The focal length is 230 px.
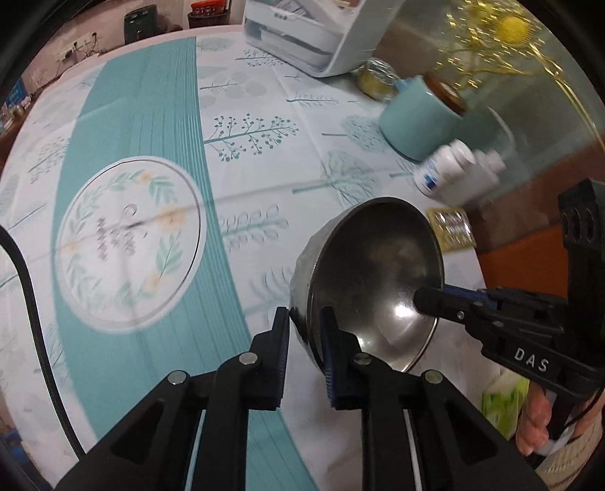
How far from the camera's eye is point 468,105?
0.767ft

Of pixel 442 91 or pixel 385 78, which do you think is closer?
pixel 442 91

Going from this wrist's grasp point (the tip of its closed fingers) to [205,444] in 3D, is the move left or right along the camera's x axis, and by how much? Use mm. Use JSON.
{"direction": "left", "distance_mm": 24}

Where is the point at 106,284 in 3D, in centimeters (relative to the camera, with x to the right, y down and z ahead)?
(-20.0, 2.9, 17.4)

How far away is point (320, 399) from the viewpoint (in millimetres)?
203

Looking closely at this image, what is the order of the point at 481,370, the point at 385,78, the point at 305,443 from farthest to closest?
1. the point at 385,78
2. the point at 481,370
3. the point at 305,443

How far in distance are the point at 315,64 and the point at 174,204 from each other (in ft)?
1.10

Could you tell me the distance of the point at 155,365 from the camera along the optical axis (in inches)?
6.72

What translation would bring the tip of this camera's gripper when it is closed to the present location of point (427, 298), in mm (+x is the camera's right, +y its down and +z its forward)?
(83, -7, 5)

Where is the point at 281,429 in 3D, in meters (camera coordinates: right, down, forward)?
(-0.020, 0.173, 0.185)

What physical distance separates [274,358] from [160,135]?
299 mm

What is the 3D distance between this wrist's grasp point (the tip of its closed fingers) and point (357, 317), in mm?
37

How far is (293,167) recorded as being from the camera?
0.27 metres

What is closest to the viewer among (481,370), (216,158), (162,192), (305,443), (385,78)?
(305,443)

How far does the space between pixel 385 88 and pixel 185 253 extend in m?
0.44

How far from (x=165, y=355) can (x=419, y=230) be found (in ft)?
0.77

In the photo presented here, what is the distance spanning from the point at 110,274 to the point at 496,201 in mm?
687

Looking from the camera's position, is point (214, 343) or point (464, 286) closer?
point (214, 343)

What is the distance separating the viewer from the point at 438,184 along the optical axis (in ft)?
0.94

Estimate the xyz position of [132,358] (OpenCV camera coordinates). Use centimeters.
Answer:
(-16.3, 9.9, 16.5)

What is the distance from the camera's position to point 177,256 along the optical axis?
204mm

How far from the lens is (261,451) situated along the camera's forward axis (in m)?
0.17

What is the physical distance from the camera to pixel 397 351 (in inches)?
5.41

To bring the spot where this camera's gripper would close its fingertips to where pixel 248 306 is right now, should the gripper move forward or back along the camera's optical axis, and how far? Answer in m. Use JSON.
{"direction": "forward", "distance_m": 0.081}

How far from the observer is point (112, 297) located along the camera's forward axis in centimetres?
17.4

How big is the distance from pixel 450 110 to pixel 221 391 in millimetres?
370

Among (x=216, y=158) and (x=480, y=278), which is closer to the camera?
(x=216, y=158)
